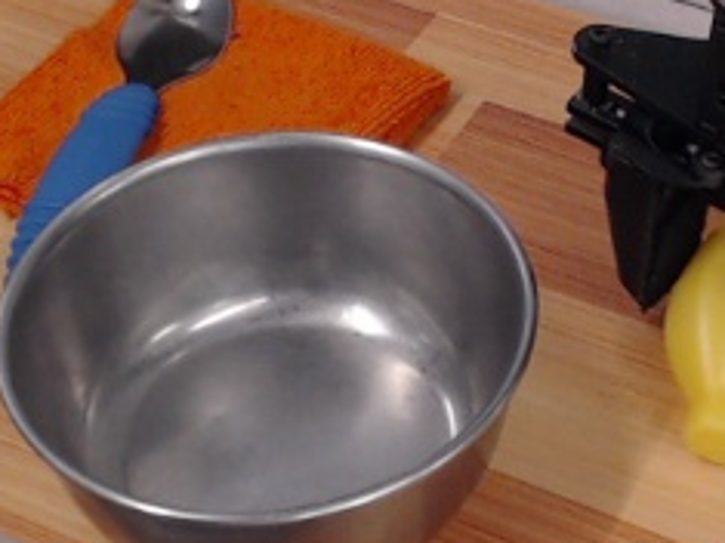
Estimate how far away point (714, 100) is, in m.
0.41
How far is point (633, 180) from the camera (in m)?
0.43
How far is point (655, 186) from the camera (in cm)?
43.1
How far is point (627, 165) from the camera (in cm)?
43.2
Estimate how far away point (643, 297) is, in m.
0.46
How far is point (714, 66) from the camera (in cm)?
39.9
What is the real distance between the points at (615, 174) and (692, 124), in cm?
2.8
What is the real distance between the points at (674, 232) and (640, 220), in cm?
1.7
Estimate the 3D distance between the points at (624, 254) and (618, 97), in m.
0.04
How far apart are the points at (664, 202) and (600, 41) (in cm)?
4.0
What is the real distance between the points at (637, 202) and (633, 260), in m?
0.02
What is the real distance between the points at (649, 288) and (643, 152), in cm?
4.4
